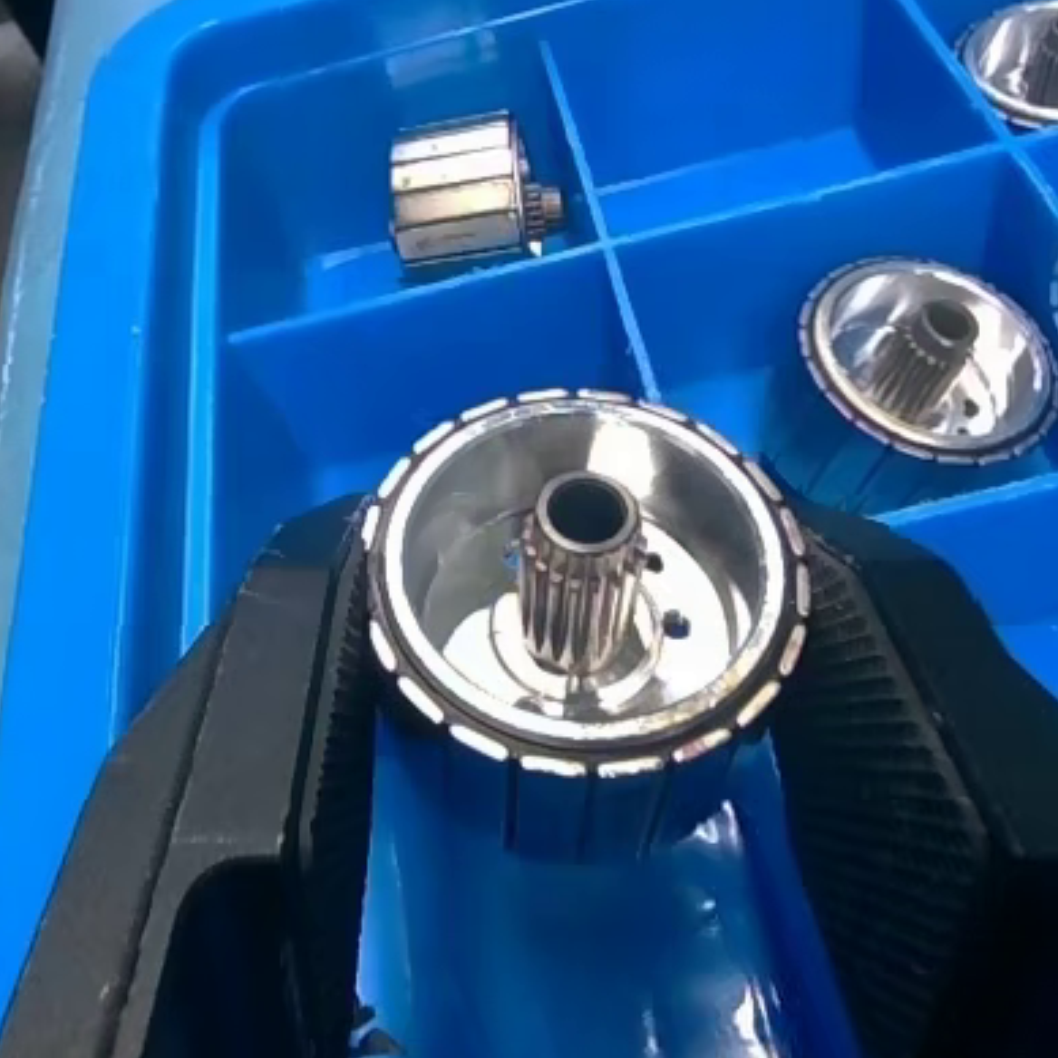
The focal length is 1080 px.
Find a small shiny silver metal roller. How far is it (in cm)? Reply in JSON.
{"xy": [577, 586], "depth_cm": 7.9}
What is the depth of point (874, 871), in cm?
7.2
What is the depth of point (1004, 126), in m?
0.14
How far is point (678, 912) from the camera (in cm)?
12.1
